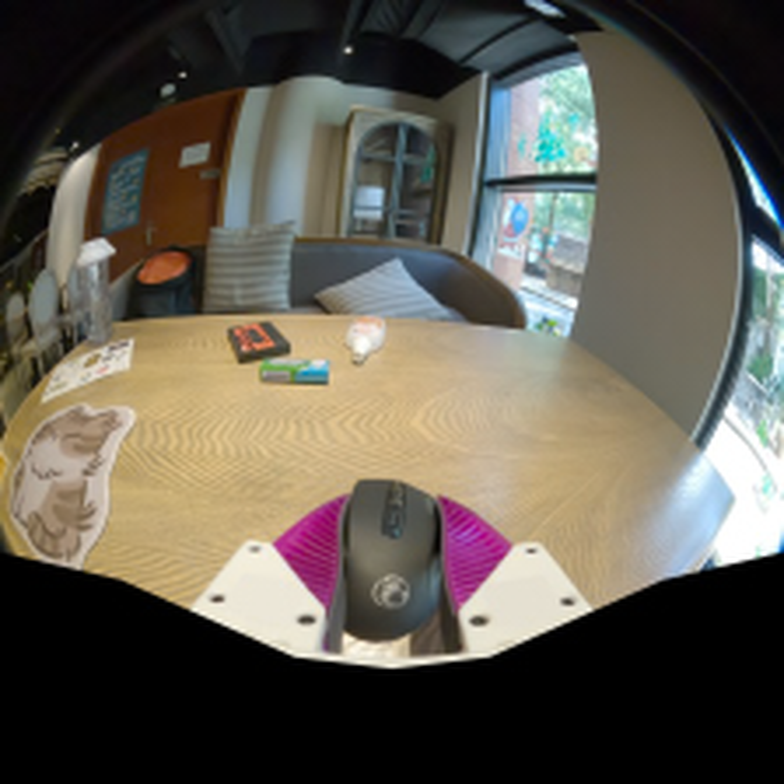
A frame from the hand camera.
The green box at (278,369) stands 2 centimeters high.
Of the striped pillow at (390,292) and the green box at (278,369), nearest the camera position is the green box.
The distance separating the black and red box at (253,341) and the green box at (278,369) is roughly 11 centimeters.
